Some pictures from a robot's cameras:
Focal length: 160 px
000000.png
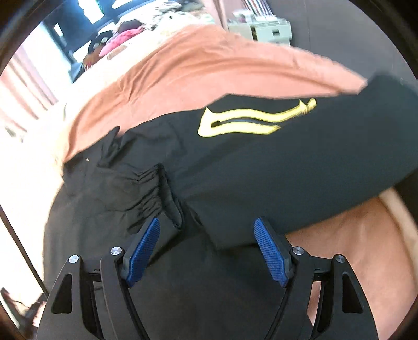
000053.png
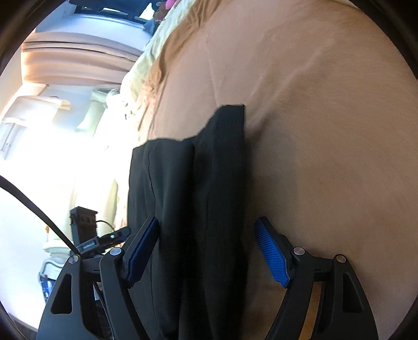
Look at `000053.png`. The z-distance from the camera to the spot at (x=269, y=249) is 9.0 centimetres.
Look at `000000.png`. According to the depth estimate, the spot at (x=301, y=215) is 10.6 centimetres from the camera.
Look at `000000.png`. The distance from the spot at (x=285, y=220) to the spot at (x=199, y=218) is 7.6 centimetres.
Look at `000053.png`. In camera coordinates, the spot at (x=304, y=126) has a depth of 11.0 centimetres.
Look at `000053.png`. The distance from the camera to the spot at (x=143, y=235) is 9.7 centimetres.
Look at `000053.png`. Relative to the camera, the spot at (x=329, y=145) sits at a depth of 9.2 centimetres.
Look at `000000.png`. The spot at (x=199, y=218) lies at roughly 14.6 centimetres from the camera.
